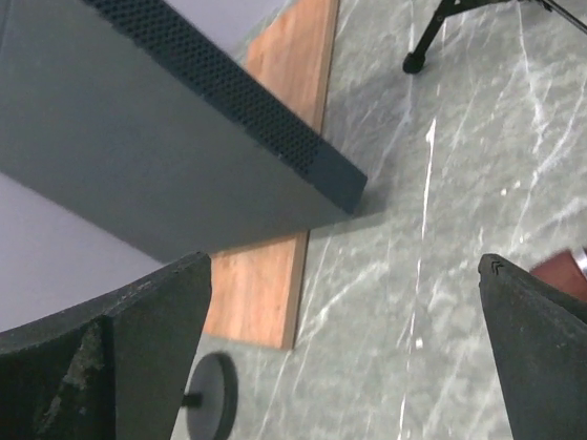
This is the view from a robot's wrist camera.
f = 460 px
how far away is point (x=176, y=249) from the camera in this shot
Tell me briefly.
Point (x=176, y=249) sits about 639mm away.
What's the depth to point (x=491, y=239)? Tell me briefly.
About 284mm from the camera.
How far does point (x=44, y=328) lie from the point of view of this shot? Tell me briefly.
Somewhere near 95mm.
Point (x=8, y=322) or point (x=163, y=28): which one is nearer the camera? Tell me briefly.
Looks like point (x=163, y=28).
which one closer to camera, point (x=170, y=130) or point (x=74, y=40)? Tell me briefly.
Should be point (x=74, y=40).
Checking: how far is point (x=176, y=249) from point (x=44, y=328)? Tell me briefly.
My estimate is 554mm.
